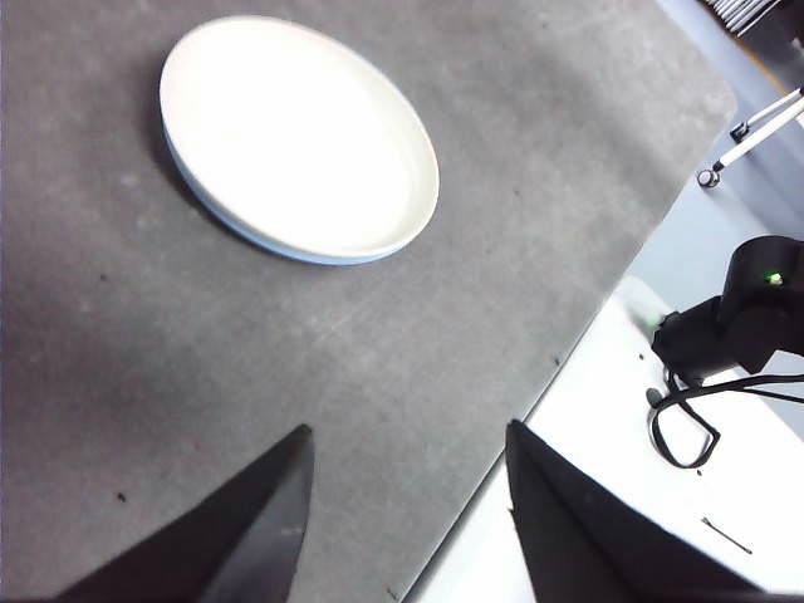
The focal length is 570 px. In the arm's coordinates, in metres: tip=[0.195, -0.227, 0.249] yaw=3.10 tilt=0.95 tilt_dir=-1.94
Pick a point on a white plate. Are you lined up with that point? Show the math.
White plate: pixel (299, 137)
Going straight down, the gripper lands at: (241, 555)
Gap right in the image ≈ 0.000 m
Gap up in the image ≈ 0.287 m
Image right, in the arm's axes = (cos(yaw), sin(yaw)) = (cos(3.10), sin(3.10)) = (-0.999, 0.042)
Image up, in the arm's axes = (-sin(yaw), cos(yaw)) = (-0.042, -0.999)
Move = gap right * image right + gap up * image up = 0.000 * (-0.999, 0.042) + 0.287 * (-0.042, -0.999) = (-0.012, -0.287) m
New position = tip + move = (0.195, -0.227) + (-0.012, -0.287) = (0.183, -0.514) m
Distance to move = sqrt((-0.012)^2 + (-0.287)^2) = 0.287 m
Lined up (within 0.02 m)? 0.287 >= 0.02, so no
